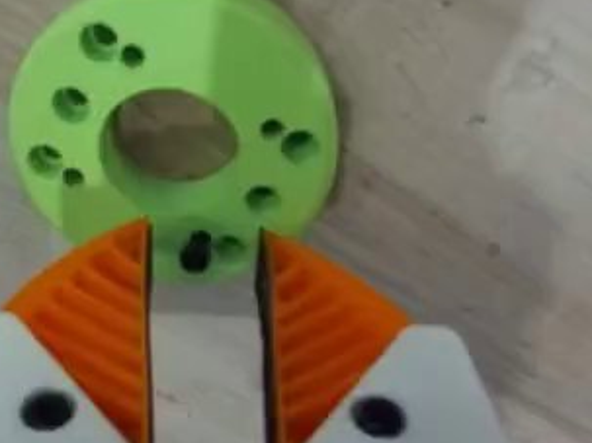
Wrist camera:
quick q: the lime-green disc at pixel [172, 104] under 120mm from the cam? Return a boolean. Answer: False
How far into the scene is point [180, 121], counting from the camera, in mm? Number only. Answer: 202
From the camera's point of view, is point [522, 303] more than 500mm away? Return a boolean. Answer: False
